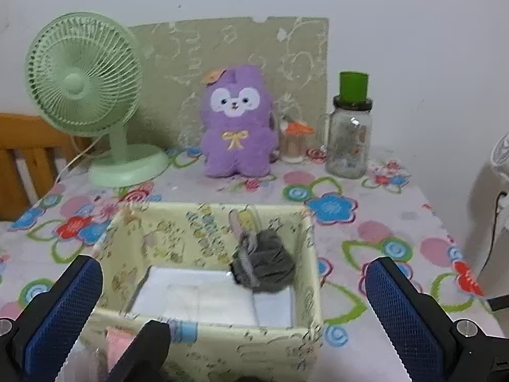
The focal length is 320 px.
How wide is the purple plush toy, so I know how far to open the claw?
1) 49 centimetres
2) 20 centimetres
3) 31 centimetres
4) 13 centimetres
4) 13 centimetres
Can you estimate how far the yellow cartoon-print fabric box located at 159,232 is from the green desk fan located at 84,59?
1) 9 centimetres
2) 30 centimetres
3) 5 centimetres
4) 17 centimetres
2) 30 centimetres
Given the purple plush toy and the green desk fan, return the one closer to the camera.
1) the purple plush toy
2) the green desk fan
2) the green desk fan
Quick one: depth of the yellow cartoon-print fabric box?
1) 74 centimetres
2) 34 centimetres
2) 34 centimetres
